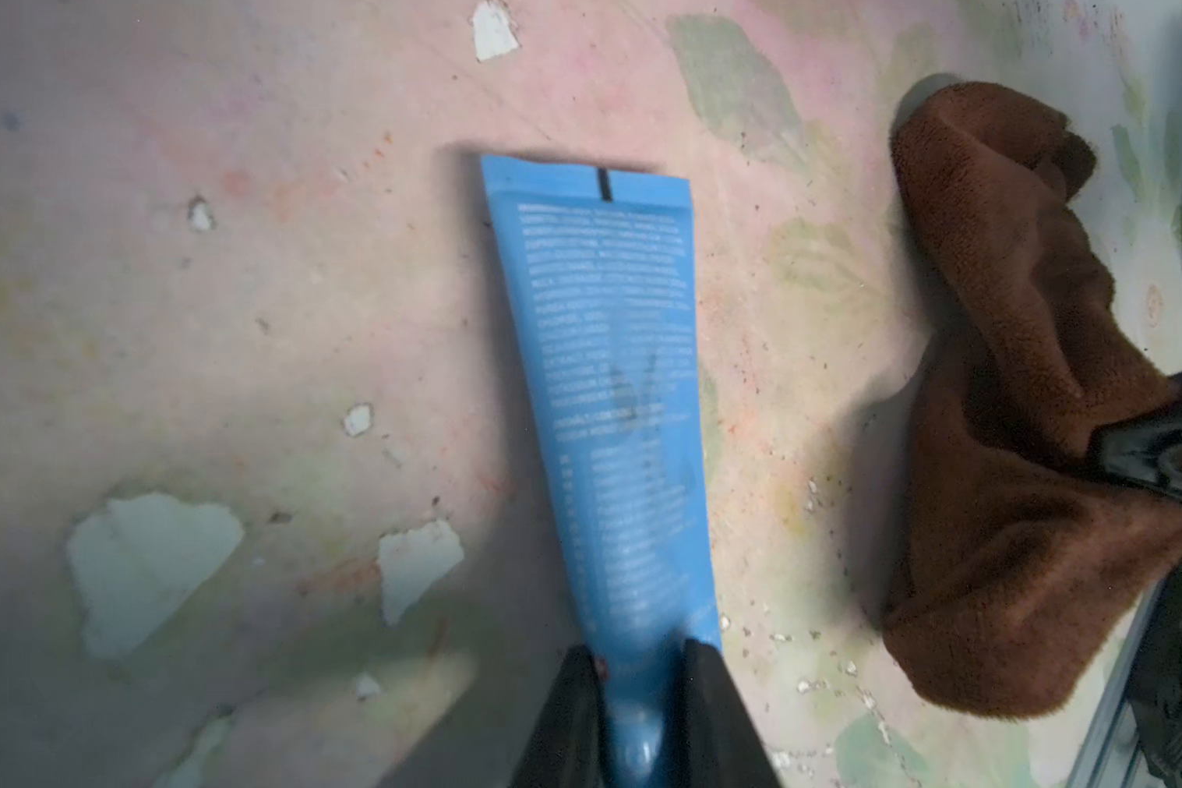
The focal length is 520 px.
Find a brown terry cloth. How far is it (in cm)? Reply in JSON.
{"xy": [1037, 547], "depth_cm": 12.5}
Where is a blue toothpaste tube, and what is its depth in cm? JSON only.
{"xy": [590, 229], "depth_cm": 9.6}
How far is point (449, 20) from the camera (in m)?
0.097
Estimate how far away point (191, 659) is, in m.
0.075
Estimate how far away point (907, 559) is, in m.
0.160
